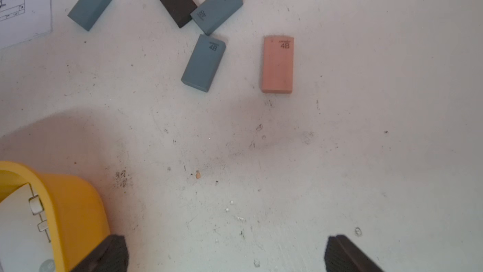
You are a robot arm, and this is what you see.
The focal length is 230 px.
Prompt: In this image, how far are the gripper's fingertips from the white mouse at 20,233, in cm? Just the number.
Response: 16.5

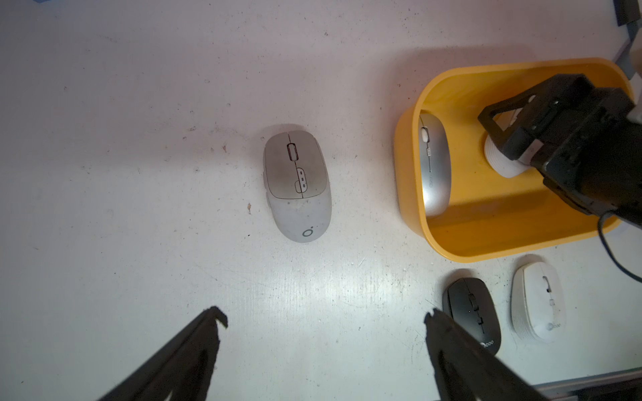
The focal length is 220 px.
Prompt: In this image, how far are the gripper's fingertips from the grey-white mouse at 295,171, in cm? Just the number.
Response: 13.9

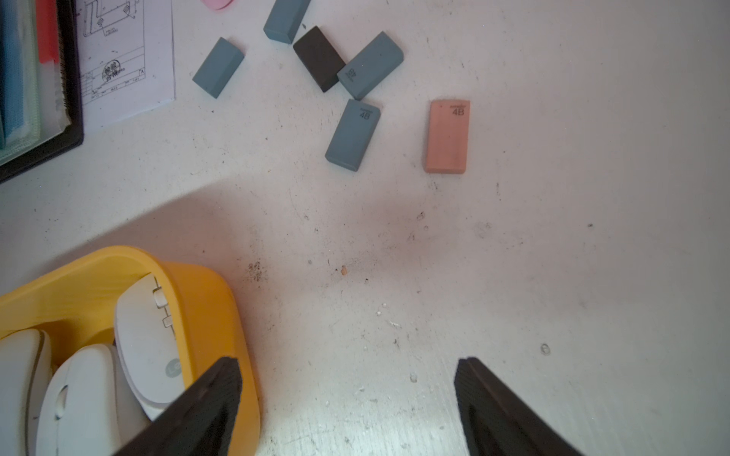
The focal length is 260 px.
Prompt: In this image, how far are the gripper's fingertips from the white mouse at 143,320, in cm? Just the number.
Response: 14.9

